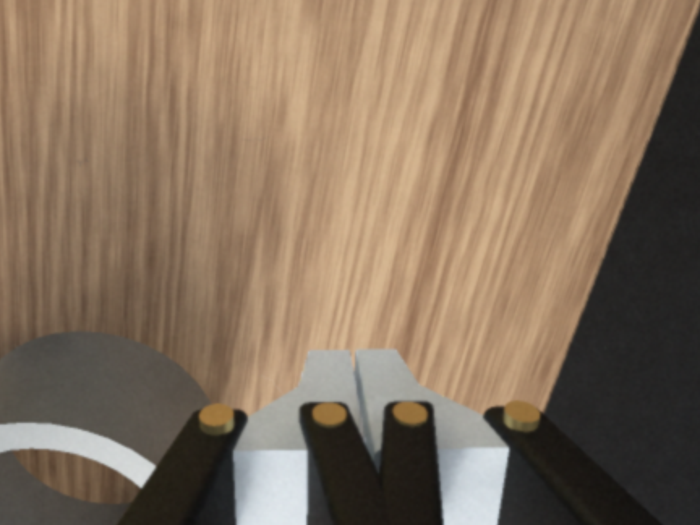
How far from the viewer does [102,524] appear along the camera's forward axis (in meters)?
0.259

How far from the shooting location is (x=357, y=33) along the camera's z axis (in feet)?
0.610

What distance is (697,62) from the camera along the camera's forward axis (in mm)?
378

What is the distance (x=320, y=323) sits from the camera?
232 mm

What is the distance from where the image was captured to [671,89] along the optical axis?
1.310 ft

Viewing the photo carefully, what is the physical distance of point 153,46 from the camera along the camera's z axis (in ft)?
0.602

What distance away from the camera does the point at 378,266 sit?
223 millimetres
